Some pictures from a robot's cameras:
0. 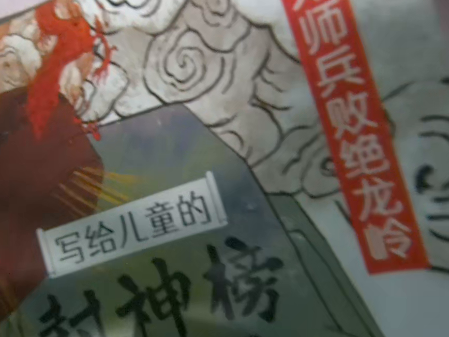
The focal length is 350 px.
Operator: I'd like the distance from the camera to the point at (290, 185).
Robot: 9 cm
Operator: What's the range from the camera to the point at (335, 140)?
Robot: 9 cm
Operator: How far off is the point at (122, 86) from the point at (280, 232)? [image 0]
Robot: 6 cm
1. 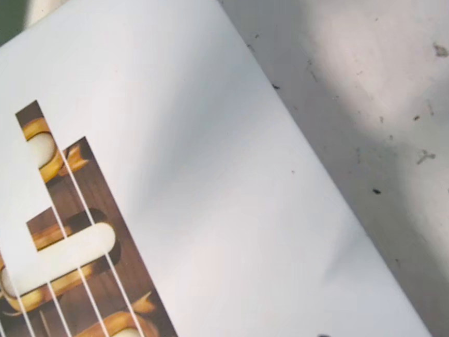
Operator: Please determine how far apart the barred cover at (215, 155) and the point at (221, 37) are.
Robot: 5 cm
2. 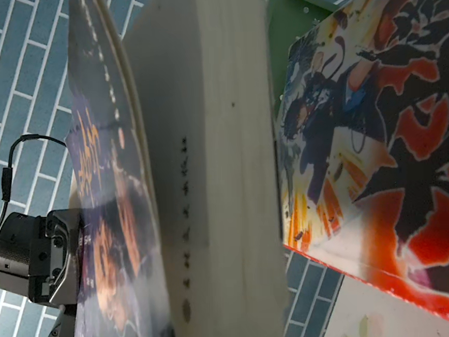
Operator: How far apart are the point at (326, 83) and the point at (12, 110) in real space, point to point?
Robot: 60 cm
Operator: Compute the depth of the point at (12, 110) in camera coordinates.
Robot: 61 cm
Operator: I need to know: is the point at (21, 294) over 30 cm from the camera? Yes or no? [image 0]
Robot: No
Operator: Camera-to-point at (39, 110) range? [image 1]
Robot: 15 cm
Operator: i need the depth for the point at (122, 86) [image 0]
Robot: 9 cm
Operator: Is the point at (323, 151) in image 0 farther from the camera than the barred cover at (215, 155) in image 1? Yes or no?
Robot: No
